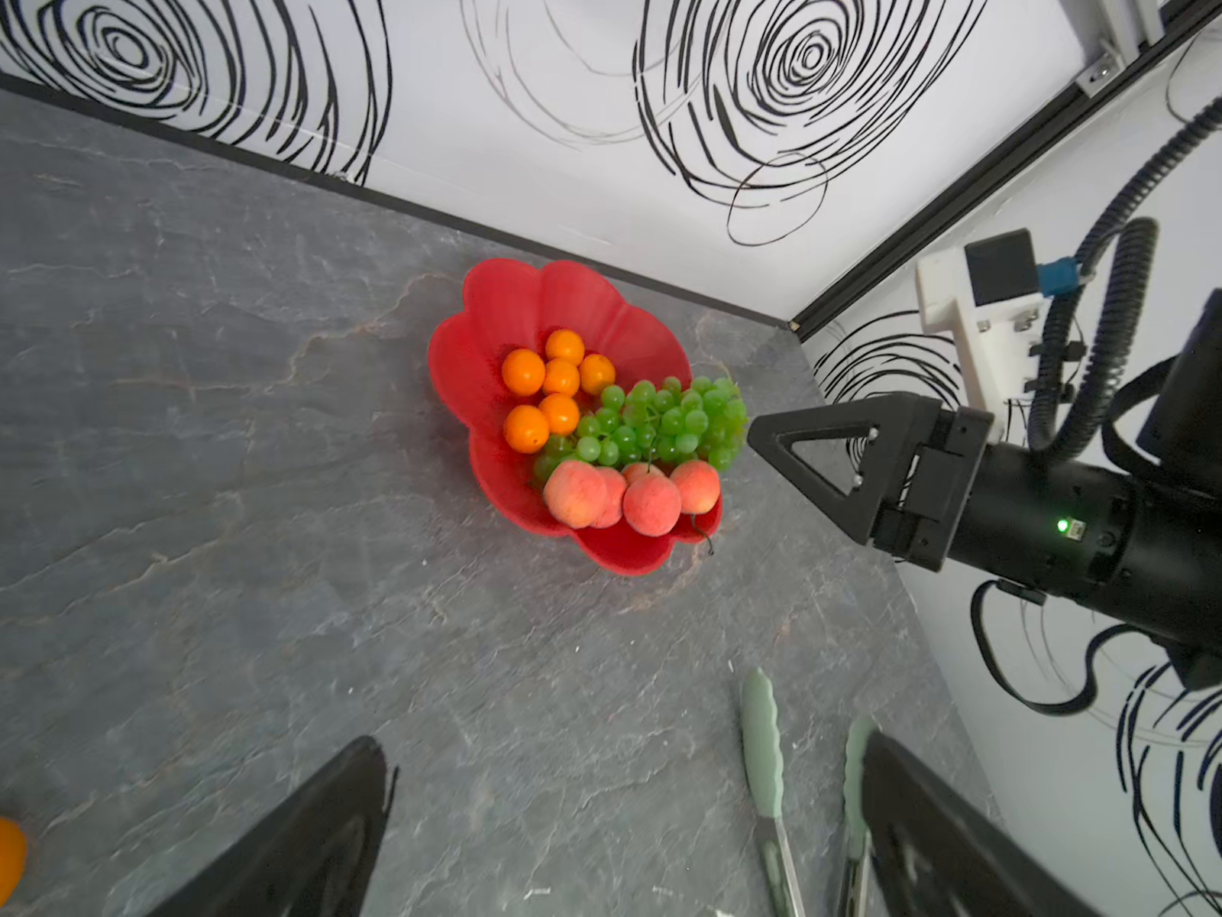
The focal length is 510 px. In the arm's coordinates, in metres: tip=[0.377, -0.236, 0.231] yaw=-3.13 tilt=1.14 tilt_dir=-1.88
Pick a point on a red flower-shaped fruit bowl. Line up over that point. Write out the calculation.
Red flower-shaped fruit bowl: at (518, 292)
Going straight down, the gripper lands at: (366, 803)
Gap right in the picture ≈ 0.025 m
Gap up in the picture ≈ 0.318 m
Picture right, in the arm's axes = (cos(yaw), sin(yaw)) = (cos(-3.13), sin(-3.13)) = (-1.000, -0.012)
Picture up, in the arm's axes = (-sin(yaw), cos(yaw)) = (0.012, -1.000)
Move = gap right × picture right + gap up × picture up = 0.025 × (-1.000, -0.012) + 0.318 × (0.012, -1.000) = (-0.021, -0.318) m
Target = tip + move = (0.377, -0.236) + (-0.021, -0.318) = (0.356, -0.554) m
Distance to move = √((-0.021)² + (-0.318)²) = 0.319 m
Already lined up (within 0.02 m)? 0.319 ≥ 0.02, so no
